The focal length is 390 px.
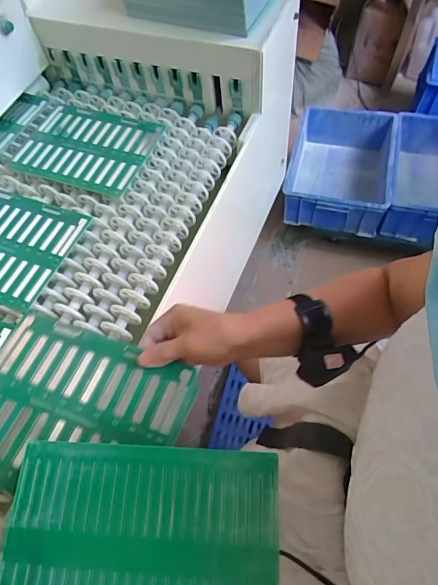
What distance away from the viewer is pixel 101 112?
0.67m

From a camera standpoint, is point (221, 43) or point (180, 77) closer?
point (221, 43)

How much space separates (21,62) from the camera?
0.69 meters

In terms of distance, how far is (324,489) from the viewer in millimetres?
424

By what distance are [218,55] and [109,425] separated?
0.54m

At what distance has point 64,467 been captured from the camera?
0.32 meters

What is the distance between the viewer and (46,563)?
0.29 meters

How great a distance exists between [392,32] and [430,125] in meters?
0.53

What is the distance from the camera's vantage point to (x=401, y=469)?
270 millimetres

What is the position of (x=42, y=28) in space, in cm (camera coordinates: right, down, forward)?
(-30.5, -45.6, 68.0)

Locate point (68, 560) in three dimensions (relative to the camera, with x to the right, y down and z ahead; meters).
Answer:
(-0.112, 0.199, 0.293)

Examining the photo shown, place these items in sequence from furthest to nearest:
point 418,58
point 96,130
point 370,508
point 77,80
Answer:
point 418,58 → point 77,80 → point 96,130 → point 370,508

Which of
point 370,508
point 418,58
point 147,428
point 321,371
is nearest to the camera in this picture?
point 370,508

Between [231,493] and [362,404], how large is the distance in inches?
8.17

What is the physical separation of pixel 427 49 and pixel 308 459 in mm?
2078

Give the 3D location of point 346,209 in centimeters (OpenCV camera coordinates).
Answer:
(43.2, -28.0, 133.1)

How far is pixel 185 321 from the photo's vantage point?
0.41m

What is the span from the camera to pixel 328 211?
53.85 inches

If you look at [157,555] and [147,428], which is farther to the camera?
[147,428]

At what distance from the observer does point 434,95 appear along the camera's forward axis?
1.50 meters

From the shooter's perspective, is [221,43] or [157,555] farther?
[221,43]

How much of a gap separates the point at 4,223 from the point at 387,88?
214.0cm

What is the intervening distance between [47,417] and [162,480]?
0.468 feet
